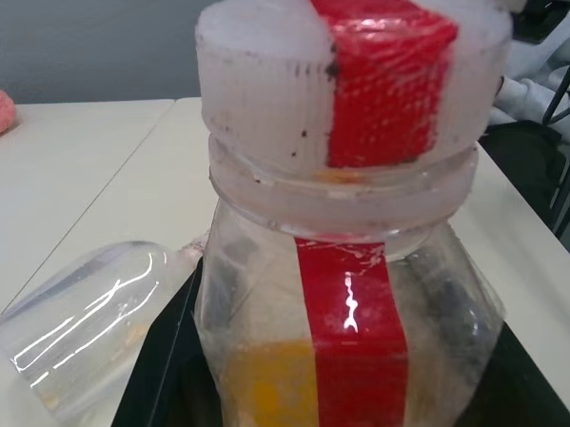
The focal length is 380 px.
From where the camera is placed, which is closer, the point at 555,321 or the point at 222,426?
the point at 222,426

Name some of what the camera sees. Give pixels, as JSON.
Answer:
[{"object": "small clear bottle", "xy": [347, 301]}, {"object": "wine glass", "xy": [95, 330]}]

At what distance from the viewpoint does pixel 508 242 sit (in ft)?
0.90

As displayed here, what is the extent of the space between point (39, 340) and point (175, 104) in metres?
0.46

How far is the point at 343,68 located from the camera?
6.8 cm

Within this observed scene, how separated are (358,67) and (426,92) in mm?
15

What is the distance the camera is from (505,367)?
62mm

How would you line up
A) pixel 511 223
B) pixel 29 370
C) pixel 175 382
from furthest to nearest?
pixel 511 223
pixel 29 370
pixel 175 382

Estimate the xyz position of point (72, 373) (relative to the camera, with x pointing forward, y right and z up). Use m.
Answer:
(0.181, -0.104, -0.078)

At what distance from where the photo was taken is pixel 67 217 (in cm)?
33.5

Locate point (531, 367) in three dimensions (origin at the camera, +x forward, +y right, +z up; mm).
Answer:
(63, 41, -26)

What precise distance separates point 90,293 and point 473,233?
261 mm

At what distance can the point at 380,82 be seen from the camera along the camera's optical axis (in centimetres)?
6.9

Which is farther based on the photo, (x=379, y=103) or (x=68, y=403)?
(x=68, y=403)

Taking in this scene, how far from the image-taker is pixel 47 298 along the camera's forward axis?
0.18m

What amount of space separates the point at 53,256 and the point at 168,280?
153 mm

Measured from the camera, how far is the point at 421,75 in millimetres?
69

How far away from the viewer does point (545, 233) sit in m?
0.28
